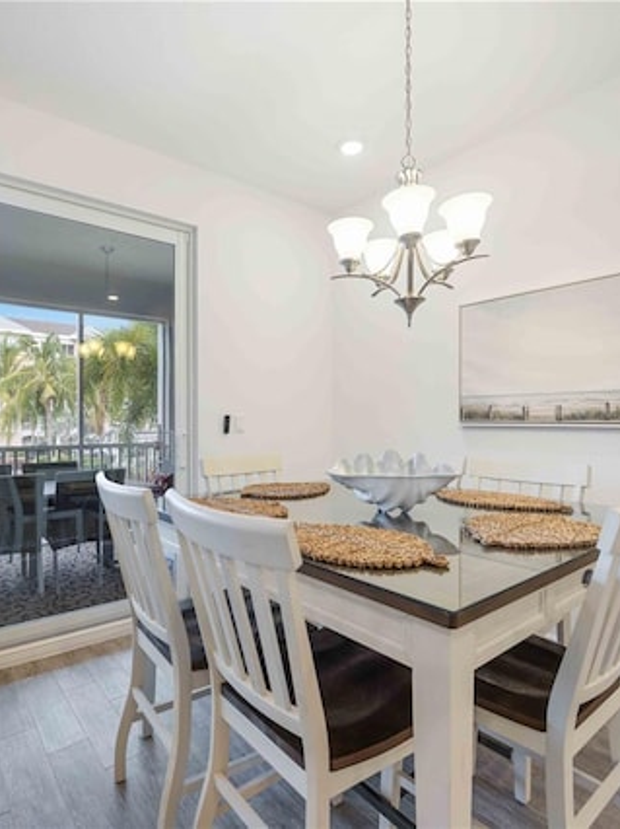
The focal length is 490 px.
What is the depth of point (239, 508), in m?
1.716
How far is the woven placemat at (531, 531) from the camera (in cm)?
136.8
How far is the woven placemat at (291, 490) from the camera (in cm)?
204.3
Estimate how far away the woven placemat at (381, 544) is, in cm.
121.7
